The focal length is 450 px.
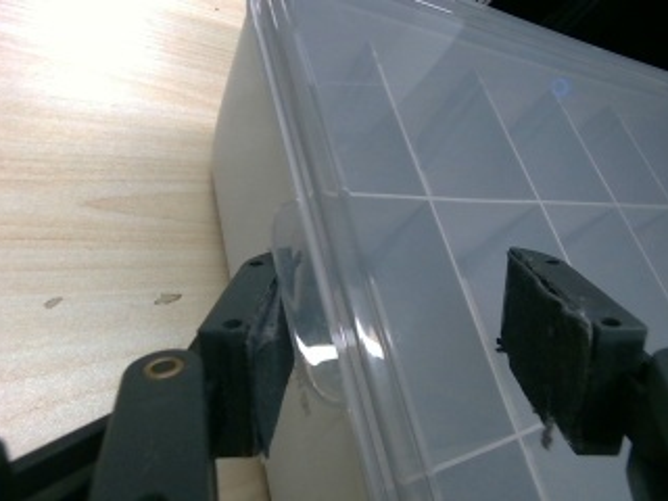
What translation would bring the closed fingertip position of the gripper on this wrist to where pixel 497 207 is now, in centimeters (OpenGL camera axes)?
(5.0, 2.5, -6.9)

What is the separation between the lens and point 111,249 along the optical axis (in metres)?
0.160

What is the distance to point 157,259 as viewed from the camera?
16.5cm

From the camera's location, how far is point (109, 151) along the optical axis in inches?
6.97

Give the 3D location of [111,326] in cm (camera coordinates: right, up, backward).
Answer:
(-7.1, -2.4, -14.9)

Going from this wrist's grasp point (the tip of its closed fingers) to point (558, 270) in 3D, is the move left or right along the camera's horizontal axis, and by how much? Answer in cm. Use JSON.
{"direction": "right", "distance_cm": 2.7}

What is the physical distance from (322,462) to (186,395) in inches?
2.12

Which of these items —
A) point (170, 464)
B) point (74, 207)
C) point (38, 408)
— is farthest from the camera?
point (74, 207)

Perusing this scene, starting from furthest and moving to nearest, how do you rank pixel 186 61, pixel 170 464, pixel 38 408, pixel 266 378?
pixel 186 61
pixel 38 408
pixel 266 378
pixel 170 464

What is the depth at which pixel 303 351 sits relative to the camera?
3.25 inches

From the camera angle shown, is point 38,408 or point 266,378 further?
point 38,408

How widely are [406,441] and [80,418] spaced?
10.3 cm

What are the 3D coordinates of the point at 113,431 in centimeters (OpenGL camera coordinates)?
(-2.6, -2.2, -5.6)

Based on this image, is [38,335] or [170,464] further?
[38,335]

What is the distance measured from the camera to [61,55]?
0.187 meters

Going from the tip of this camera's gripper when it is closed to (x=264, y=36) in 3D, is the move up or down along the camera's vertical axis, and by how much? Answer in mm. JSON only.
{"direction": "up", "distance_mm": 61}

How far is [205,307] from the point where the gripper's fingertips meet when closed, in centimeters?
8.3

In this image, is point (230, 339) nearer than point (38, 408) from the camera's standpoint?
Yes

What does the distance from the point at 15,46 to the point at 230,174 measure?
0.333ft

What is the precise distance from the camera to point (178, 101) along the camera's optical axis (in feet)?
0.662

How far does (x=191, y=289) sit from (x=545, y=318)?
12.4 centimetres

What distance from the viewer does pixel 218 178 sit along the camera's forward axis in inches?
6.80

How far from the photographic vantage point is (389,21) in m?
0.173

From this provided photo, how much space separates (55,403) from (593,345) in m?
0.139

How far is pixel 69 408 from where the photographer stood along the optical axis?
0.134m

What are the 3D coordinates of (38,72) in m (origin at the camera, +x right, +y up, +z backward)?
(-0.112, 0.068, -0.179)
